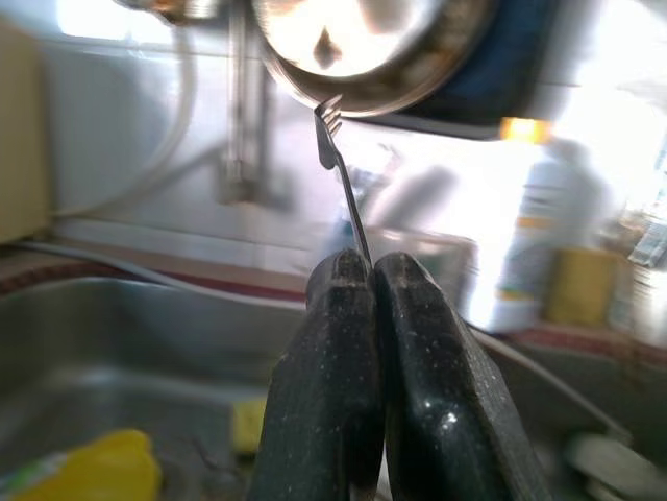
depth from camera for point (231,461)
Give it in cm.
45.3 centimeters
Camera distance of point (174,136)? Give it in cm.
56.4 centimeters
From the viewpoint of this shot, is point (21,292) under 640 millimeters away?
yes
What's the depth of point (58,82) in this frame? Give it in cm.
57.6 centimeters
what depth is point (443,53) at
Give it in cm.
42.6 centimeters
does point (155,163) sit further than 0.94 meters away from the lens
no
